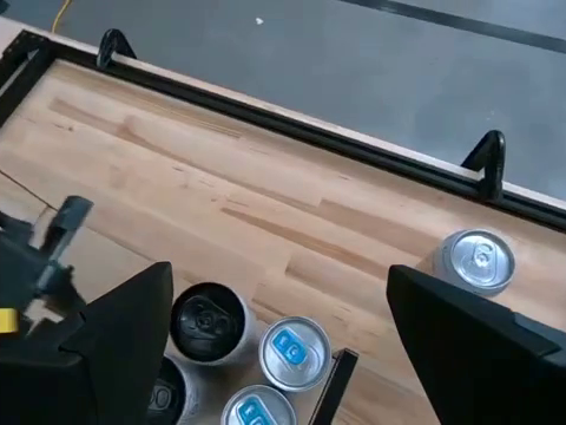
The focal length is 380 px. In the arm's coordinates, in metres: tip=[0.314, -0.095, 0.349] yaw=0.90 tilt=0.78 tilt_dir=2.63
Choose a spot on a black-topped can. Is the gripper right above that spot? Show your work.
Black-topped can: at (214, 325)
Where the gripper would land: (308, 336)
Error right in the picture ≈ -0.064 m
Error up in the picture ≈ 0.007 m
Picture right, in the arm's axes = (cos(yaw), sin(yaw)) = (cos(0.90), sin(0.90)) = (0.622, 0.783)
Picture up, in the arm's axes = (-sin(yaw), cos(yaw)) = (-0.783, 0.622)
Move = error right · picture right + error up · picture up = -0.064 · (0.622, 0.783) + 0.007 · (-0.783, 0.622) = (-0.045, -0.046) m
Target = tip + move = (0.314, -0.095) + (-0.045, -0.046) = (0.269, -0.141) m
Distance to move = √((-0.045)² + (-0.046)²) = 0.064 m
Lined up (within 0.02 m)? 0.064 ≥ 0.02, so no
